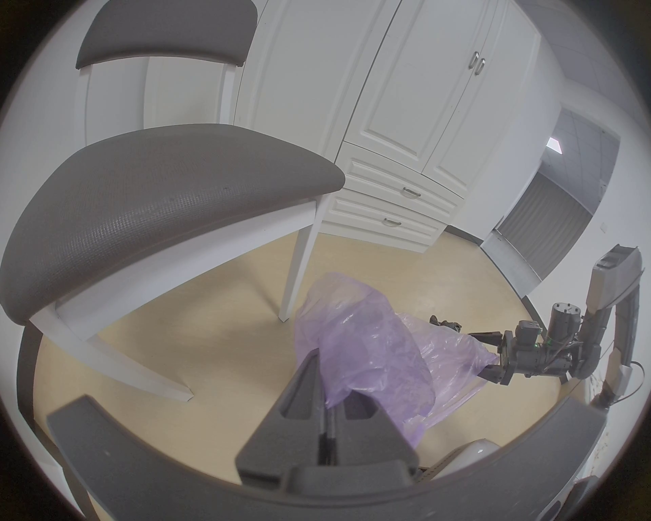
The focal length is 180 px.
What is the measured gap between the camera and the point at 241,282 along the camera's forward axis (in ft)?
1.79

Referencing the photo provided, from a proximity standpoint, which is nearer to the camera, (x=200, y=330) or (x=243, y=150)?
(x=243, y=150)

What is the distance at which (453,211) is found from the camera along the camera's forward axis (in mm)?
864

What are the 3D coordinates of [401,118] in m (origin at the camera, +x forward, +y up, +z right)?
(0.523, 0.548, 0.293)

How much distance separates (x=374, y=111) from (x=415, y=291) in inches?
31.47

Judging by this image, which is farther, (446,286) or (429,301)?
(446,286)

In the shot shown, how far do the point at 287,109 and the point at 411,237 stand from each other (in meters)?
0.91

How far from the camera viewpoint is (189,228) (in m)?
0.09

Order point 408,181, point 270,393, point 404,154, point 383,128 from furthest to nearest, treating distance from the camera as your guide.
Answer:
point 408,181
point 404,154
point 383,128
point 270,393

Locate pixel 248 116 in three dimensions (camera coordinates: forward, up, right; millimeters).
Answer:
(468, 497, -262)

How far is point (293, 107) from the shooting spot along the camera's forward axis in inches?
18.55

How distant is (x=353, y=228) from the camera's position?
35.47 inches

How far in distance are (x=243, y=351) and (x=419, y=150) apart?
963 mm

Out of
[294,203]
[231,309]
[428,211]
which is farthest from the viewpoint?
[428,211]

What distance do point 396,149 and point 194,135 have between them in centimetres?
70.1

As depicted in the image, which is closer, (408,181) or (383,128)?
(383,128)

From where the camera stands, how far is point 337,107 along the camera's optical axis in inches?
19.20

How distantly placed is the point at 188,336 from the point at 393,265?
2.989 feet

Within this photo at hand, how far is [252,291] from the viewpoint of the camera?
0.54 m

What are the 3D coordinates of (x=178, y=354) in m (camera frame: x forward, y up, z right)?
(0.329, -0.234, -0.367)

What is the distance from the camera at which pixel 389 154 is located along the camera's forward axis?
627 millimetres

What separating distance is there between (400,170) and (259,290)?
2.435 feet

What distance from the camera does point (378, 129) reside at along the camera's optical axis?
555 mm
